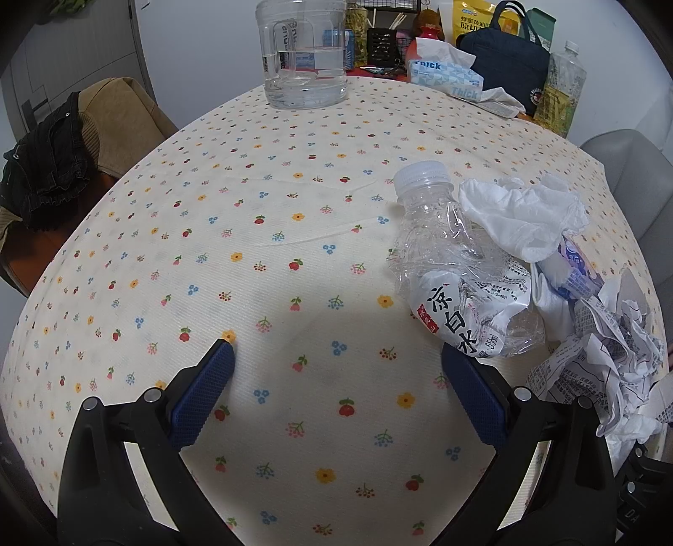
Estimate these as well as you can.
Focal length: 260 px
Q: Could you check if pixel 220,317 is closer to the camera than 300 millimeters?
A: yes
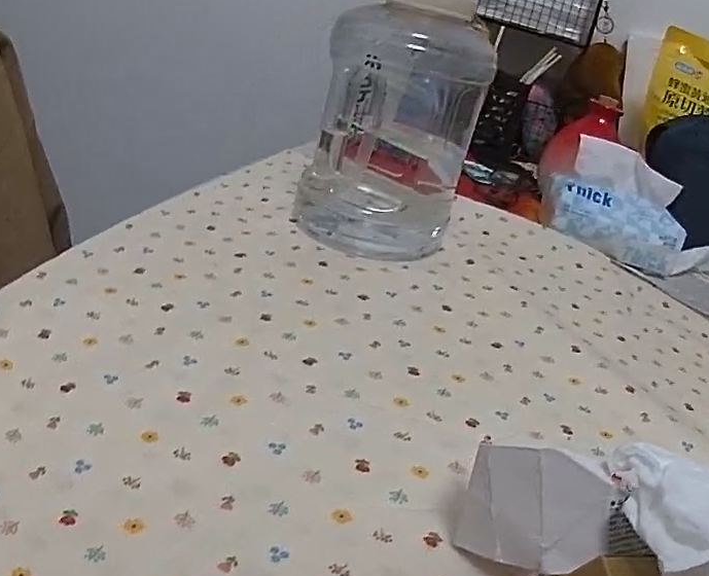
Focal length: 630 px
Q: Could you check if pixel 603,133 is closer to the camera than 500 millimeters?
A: no
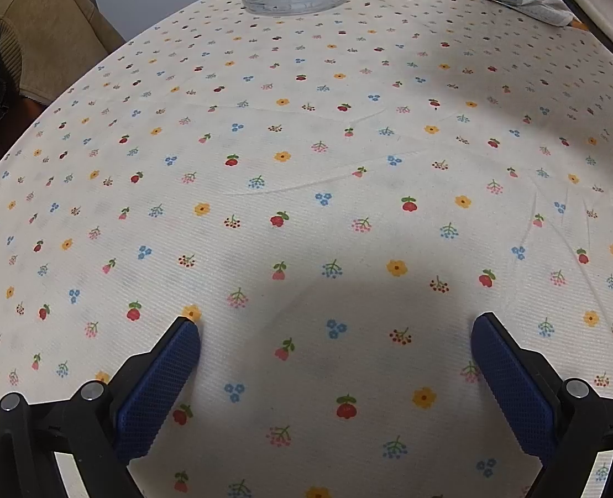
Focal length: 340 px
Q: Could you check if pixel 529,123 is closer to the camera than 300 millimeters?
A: yes
